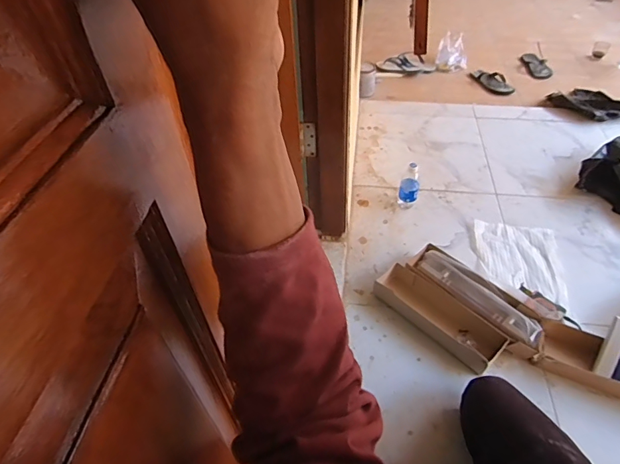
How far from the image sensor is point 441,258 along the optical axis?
1.151 meters

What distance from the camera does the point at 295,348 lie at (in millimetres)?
243

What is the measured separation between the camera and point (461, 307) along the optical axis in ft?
3.509

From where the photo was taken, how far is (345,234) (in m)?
1.276

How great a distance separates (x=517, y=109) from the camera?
5.737ft

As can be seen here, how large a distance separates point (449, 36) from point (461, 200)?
1149 mm

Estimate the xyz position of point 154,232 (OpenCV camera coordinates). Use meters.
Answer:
(-0.096, 0.001, 0.255)

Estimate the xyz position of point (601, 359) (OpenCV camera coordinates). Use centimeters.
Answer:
(69.4, 30.4, 95.7)

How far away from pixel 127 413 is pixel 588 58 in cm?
270.9

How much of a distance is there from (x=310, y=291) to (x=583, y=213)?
1418 millimetres

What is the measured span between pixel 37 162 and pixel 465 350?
99.1 centimetres

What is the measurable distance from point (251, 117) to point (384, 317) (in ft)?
3.323

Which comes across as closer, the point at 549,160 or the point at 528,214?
the point at 528,214

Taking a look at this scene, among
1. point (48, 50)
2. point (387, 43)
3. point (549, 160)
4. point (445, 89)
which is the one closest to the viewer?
point (48, 50)

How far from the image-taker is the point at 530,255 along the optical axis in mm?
1211

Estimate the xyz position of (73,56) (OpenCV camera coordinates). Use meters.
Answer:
(-0.100, -0.075, 0.177)

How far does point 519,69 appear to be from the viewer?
2061mm

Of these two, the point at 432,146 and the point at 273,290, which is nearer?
the point at 273,290

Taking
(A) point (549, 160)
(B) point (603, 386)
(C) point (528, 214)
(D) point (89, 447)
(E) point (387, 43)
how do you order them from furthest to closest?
(E) point (387, 43)
(A) point (549, 160)
(C) point (528, 214)
(B) point (603, 386)
(D) point (89, 447)

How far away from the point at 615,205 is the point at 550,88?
0.937m

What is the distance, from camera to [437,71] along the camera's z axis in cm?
205.7

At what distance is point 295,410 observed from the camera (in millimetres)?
253
